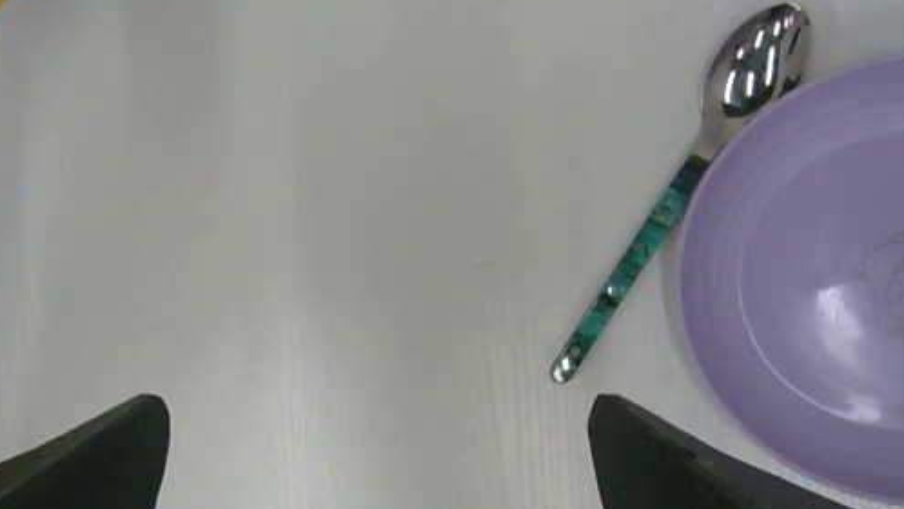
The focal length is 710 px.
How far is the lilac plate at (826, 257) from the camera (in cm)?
33.3
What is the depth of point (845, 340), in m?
0.336
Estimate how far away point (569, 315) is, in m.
0.384
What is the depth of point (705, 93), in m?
0.354
